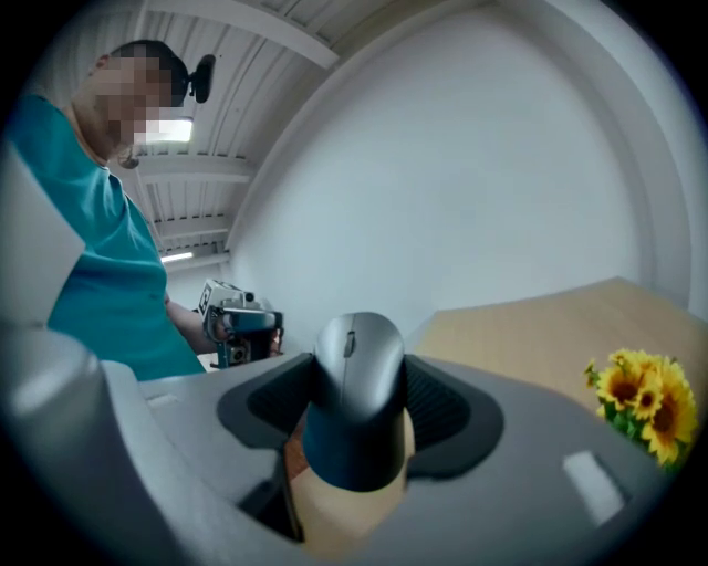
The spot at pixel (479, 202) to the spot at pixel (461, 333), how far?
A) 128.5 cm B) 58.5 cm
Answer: B) 58.5 cm
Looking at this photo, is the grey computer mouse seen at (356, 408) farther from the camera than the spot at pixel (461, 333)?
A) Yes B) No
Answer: B) No
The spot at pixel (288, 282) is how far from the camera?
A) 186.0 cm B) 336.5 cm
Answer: A) 186.0 cm
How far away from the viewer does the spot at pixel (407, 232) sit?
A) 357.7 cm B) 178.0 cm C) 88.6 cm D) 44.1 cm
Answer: C) 88.6 cm
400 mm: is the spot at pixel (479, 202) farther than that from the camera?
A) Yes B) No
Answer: A) Yes
